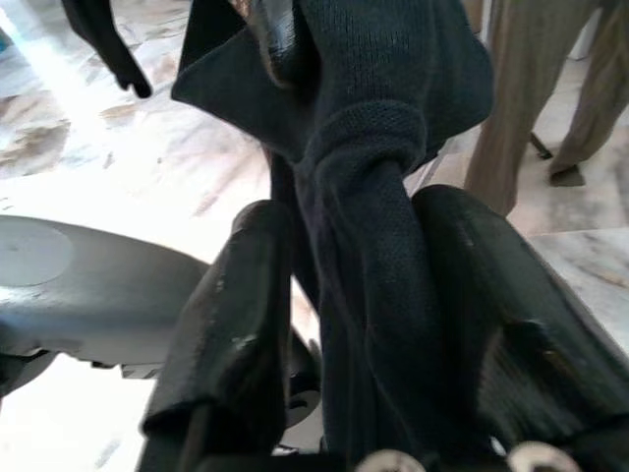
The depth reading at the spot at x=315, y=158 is 8.9 cm.
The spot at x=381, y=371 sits 7.6 cm from the camera.
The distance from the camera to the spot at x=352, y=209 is 8.0 cm.
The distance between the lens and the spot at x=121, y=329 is 24.6 cm.
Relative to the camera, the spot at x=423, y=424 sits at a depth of 7.1 cm.
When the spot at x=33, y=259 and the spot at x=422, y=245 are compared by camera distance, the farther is the spot at x=33, y=259.
